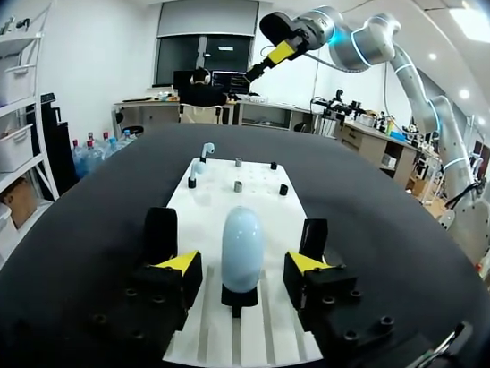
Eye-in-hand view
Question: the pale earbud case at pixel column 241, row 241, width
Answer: approx. 0.023 metres

